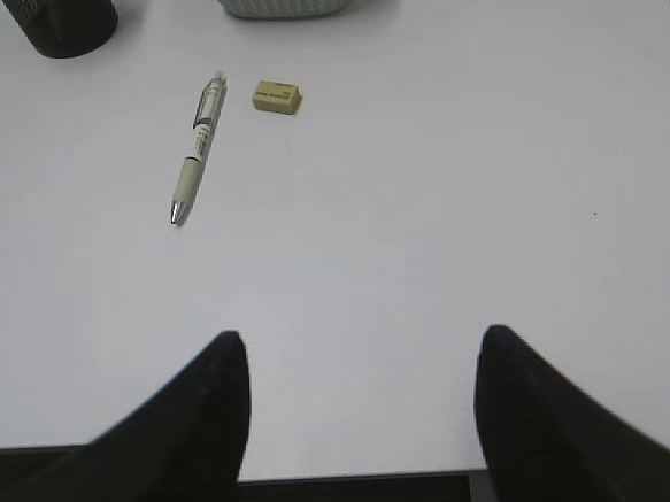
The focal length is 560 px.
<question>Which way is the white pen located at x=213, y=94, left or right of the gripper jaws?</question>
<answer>left</answer>
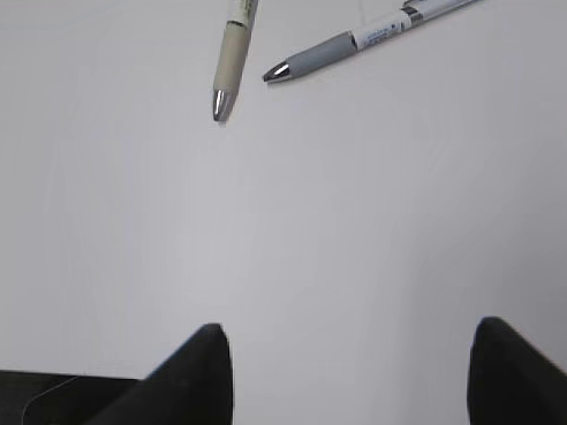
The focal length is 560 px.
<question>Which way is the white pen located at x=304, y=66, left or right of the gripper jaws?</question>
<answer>left</answer>
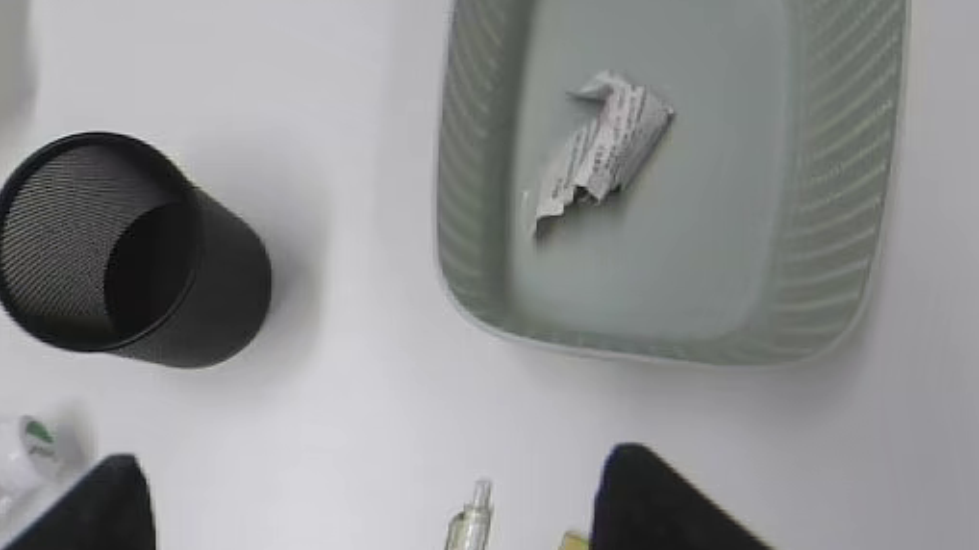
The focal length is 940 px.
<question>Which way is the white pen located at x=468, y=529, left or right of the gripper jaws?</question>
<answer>right</answer>
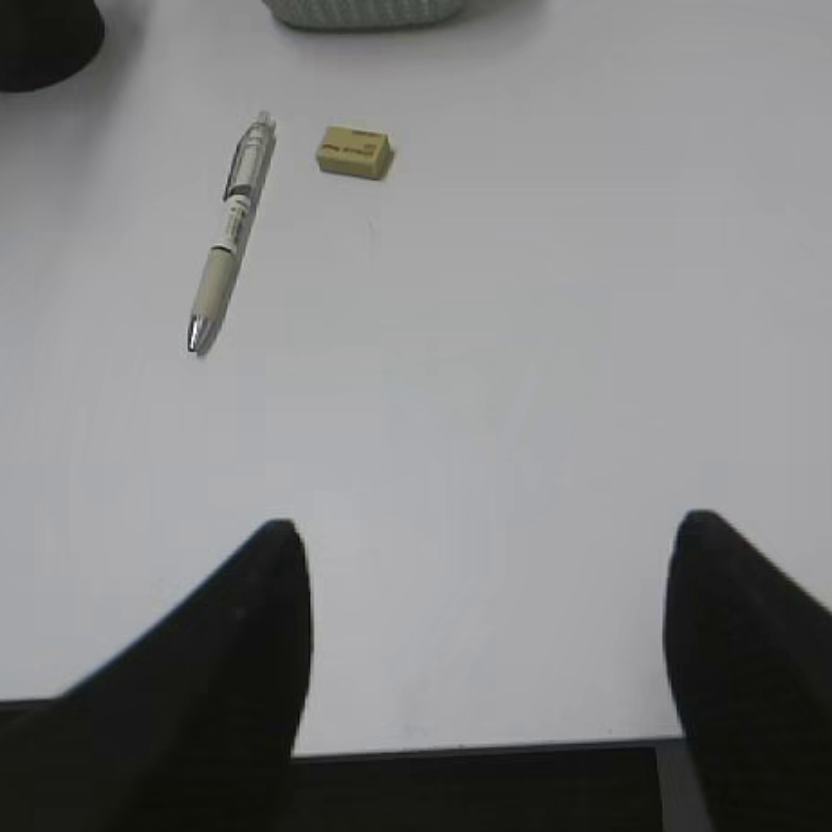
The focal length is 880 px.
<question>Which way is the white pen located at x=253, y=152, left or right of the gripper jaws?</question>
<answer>left</answer>
